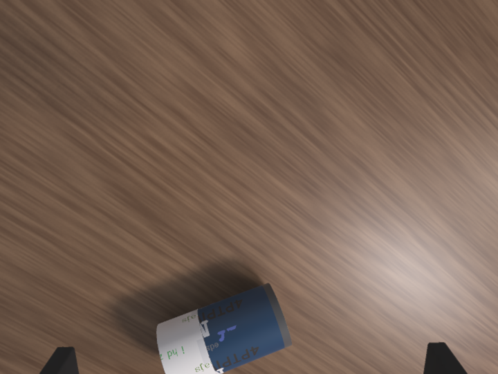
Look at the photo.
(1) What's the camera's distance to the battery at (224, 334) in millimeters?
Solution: Maybe 180 millimetres.
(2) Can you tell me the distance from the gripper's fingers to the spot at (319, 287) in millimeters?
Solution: Looks like 131 millimetres.
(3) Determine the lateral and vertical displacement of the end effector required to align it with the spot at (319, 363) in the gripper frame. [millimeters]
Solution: 42 millimetres to the right and 100 millimetres down should do it.
